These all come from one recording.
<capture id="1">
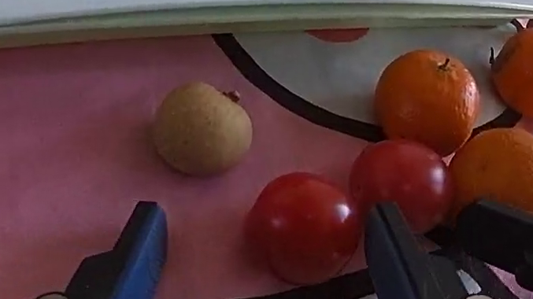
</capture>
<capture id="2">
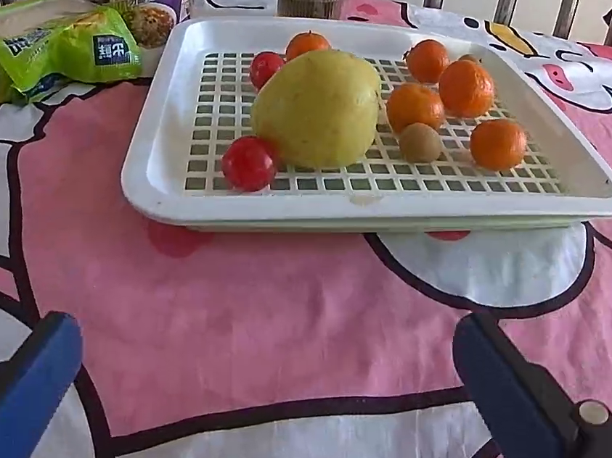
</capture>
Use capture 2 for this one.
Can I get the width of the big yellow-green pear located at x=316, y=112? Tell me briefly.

6.8 centimetres

